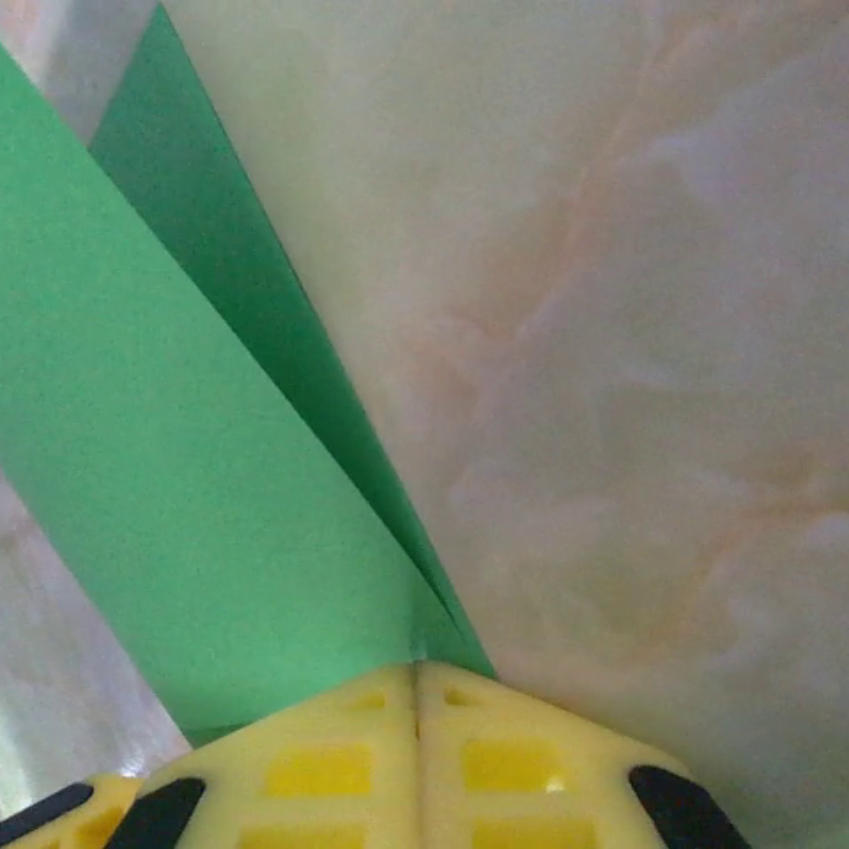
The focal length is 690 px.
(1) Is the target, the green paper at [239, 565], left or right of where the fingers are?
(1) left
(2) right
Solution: 1
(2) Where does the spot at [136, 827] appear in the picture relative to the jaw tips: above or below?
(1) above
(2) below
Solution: 2
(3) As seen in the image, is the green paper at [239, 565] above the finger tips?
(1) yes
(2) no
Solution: 1
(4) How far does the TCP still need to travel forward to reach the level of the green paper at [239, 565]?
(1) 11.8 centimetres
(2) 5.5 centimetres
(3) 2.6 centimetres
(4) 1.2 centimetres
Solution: 3
